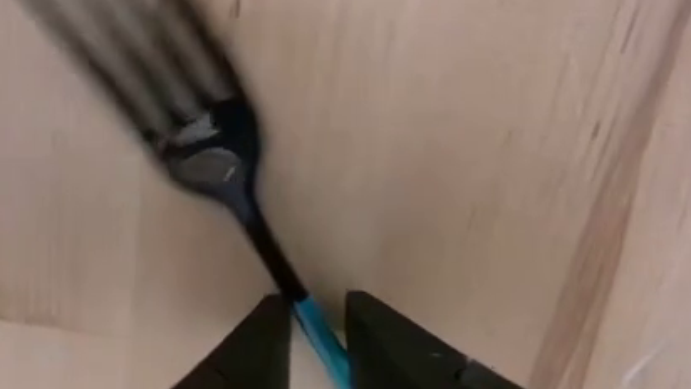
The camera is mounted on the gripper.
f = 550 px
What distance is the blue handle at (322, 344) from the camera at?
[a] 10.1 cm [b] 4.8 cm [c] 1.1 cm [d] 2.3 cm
[a]
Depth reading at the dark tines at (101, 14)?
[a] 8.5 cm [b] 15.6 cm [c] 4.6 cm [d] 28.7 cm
[a]
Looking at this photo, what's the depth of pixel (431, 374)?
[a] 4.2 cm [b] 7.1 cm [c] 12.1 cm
[b]
